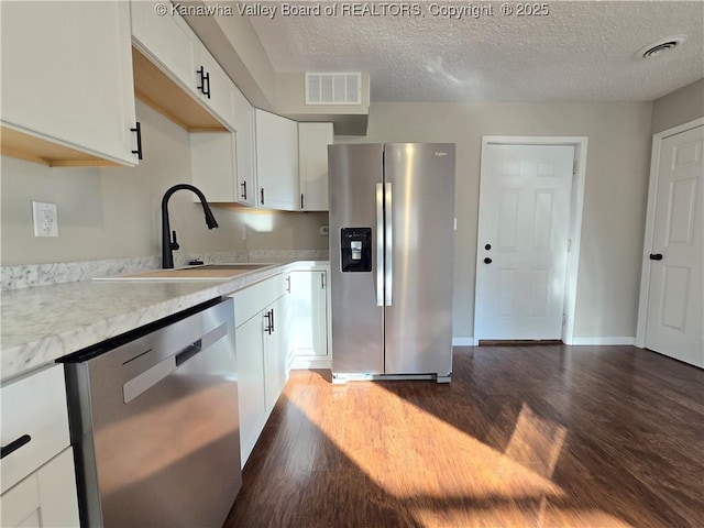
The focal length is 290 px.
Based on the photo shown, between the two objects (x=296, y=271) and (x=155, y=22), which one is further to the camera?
(x=296, y=271)

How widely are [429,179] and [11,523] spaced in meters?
2.21

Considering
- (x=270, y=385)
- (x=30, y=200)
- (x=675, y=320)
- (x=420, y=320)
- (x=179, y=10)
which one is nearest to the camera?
(x=30, y=200)

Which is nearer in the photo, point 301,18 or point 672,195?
point 301,18

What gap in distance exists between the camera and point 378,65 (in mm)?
2217

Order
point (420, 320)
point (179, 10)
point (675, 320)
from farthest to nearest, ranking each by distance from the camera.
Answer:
point (675, 320) → point (420, 320) → point (179, 10)

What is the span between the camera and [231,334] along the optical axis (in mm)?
1118

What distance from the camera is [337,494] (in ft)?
4.09

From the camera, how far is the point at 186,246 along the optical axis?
1.89 metres

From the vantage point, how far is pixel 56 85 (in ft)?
2.62

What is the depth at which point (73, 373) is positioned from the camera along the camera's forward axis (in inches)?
20.6

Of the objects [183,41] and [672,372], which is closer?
[183,41]

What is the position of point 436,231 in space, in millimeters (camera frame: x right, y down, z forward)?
(623, -240, 2129)

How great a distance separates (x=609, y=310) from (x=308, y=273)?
10.4 feet

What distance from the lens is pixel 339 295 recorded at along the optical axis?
2.18 meters

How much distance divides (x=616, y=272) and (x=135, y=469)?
4.01 meters

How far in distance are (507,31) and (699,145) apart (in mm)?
2109

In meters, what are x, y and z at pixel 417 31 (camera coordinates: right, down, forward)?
(0.42, -1.51, 1.87)

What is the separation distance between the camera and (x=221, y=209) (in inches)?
93.5

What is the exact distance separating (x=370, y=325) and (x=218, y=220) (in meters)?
1.46

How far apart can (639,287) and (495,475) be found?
2903 mm

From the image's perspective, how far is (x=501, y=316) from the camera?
305 centimetres

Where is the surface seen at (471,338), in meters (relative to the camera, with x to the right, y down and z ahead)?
(1.25, 0.78, 3.01)
